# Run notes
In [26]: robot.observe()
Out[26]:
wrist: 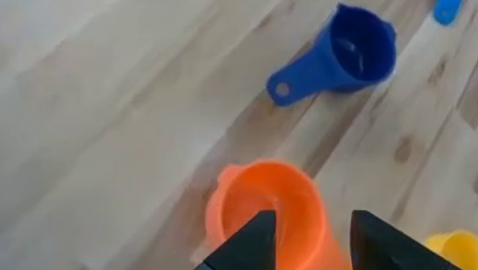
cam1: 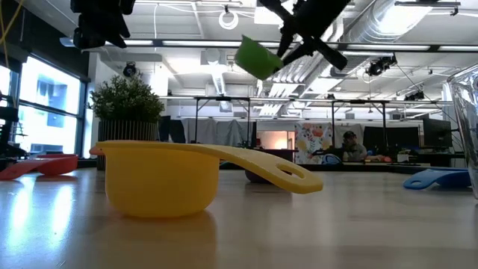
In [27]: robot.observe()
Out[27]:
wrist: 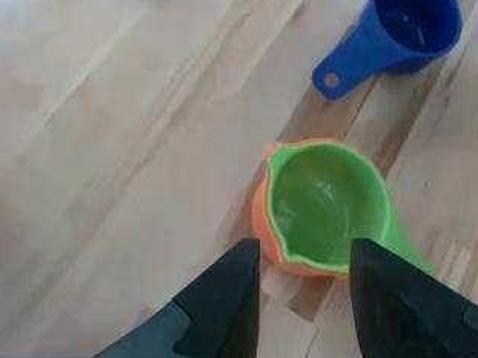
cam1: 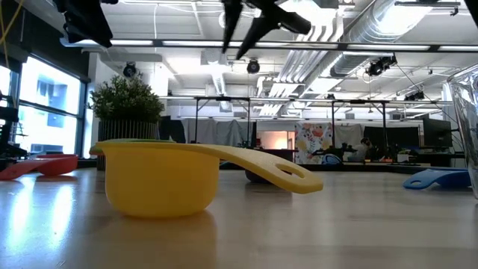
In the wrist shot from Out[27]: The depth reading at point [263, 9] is 40.2 cm.
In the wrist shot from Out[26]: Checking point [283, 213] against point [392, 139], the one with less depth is point [283, 213].
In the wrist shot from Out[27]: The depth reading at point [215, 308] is 7.3 cm.
